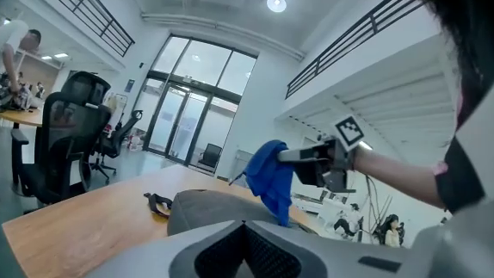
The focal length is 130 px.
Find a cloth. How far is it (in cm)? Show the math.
Pixel: (271, 176)
Edges: (246, 179), (290, 183)
Span in the image = √((290 − 246)² + (183 − 179)²) = 44 px
Physical span ≈ 9.8 cm
Depth = focal length × physical span / span in the image = 130 × 9.8 / 44 = 29.0 cm
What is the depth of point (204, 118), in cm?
401.7
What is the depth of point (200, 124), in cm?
401.1
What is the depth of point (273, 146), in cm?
27.3
